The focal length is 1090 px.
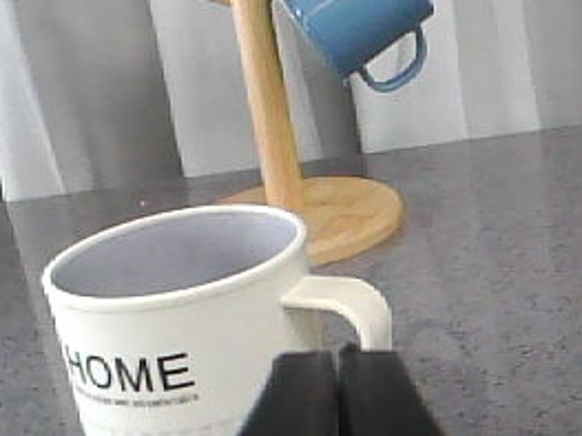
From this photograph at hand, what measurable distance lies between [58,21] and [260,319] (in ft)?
1.764

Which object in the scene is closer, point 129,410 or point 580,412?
point 129,410

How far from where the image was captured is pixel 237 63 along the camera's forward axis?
771 millimetres

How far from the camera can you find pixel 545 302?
1.611 feet

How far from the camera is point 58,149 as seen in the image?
812 millimetres

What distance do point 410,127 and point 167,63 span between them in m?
0.181

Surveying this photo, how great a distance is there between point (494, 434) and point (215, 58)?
445mm

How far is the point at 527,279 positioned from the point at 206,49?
0.341 m

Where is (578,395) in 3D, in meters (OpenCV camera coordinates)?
(0.107, 0.066, 0.407)

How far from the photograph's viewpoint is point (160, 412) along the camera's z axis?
31.4 cm

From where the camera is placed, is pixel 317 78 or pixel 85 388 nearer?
pixel 85 388

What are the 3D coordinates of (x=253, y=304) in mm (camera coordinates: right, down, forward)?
(-11, 24, 311)

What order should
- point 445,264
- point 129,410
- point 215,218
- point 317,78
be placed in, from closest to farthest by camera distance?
point 129,410, point 215,218, point 445,264, point 317,78

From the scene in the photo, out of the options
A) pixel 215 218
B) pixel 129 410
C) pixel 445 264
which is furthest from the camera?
pixel 445 264

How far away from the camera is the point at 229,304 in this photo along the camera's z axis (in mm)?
307

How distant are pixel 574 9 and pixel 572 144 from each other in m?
0.103

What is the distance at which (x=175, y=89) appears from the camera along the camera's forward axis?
793 mm

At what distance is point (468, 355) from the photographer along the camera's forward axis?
45.4 cm

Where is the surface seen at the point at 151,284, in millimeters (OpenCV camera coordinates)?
(-47, 22, 374)

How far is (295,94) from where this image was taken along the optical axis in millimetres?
786

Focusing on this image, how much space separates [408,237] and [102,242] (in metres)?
0.262

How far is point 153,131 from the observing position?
0.815m
